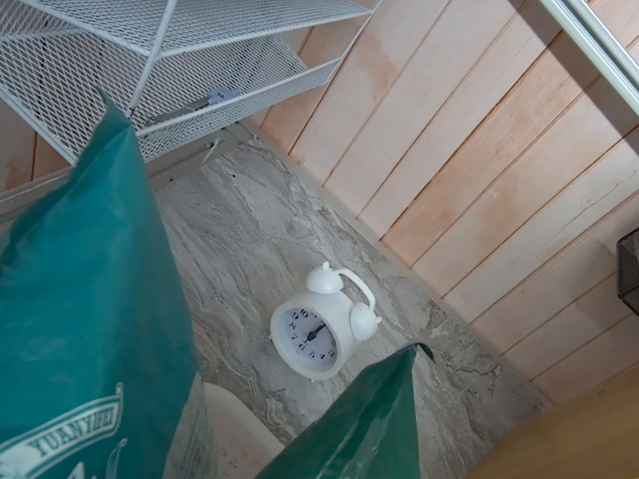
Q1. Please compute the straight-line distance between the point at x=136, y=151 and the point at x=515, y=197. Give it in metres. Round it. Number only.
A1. 0.51

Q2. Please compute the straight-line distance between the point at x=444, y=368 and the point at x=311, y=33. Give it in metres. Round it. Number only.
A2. 0.45

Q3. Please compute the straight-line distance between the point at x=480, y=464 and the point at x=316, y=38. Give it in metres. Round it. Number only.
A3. 0.55

